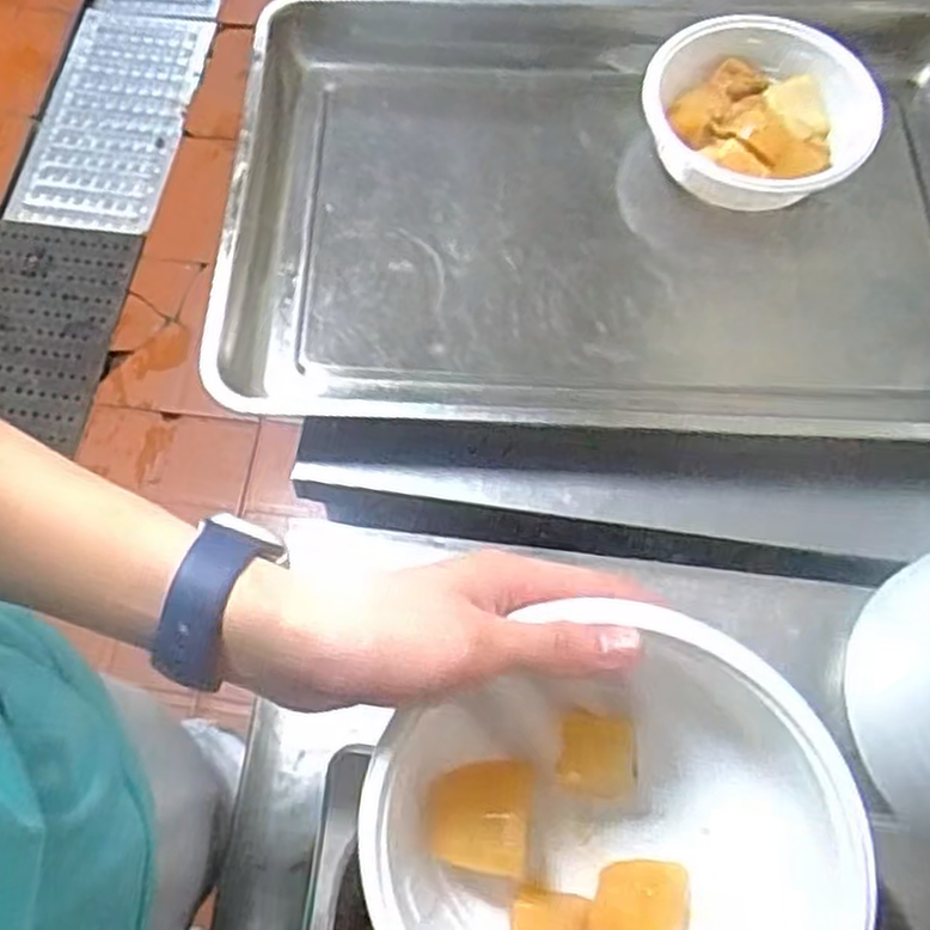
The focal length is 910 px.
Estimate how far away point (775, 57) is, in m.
0.674
